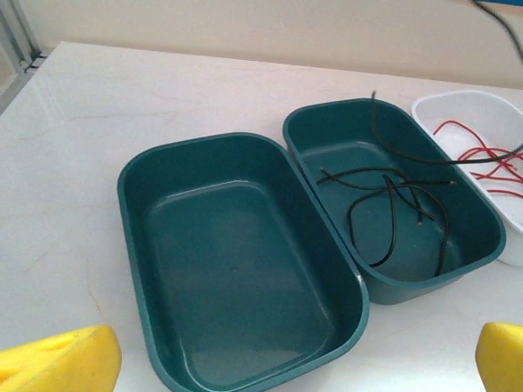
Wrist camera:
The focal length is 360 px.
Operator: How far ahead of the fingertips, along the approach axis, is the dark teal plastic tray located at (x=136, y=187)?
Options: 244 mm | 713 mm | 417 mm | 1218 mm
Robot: 244 mm
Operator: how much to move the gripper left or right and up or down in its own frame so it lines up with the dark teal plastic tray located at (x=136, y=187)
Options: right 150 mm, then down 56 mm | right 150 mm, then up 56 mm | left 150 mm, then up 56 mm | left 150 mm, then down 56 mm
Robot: left 150 mm, then down 56 mm
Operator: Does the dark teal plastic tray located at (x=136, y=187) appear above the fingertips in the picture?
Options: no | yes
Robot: yes
